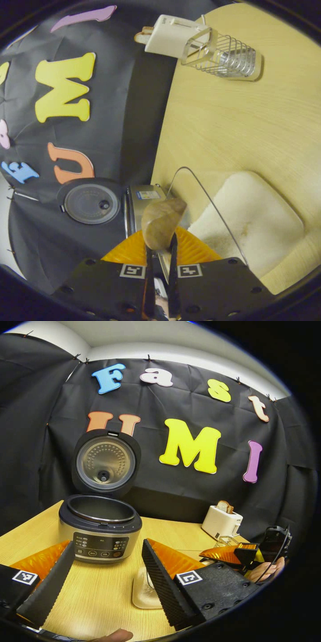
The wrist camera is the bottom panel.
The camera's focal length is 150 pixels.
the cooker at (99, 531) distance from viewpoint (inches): 8.9
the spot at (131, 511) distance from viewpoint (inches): 13.8
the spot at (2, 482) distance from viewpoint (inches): 14.9
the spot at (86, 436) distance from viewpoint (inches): 13.4
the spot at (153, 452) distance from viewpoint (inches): 28.6
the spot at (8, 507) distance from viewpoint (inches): 16.5
